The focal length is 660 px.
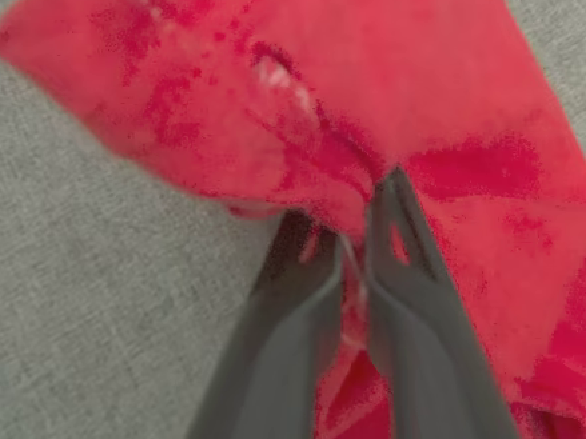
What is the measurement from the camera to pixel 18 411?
15.0 centimetres

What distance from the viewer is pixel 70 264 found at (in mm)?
154

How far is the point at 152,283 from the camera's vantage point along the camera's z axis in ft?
0.508

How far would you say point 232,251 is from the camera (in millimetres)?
157

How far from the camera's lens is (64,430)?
150 millimetres
